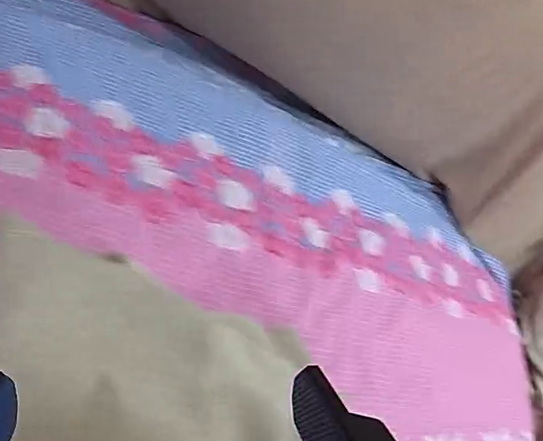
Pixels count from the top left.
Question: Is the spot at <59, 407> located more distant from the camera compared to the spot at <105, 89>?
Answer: No

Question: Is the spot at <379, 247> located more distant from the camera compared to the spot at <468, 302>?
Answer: No

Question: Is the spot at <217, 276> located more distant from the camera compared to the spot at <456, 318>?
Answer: No

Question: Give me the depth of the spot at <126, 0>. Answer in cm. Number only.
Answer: 57.5

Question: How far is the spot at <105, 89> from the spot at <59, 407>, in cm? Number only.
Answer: 32.7

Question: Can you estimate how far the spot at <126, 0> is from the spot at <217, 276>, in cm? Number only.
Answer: 42.0

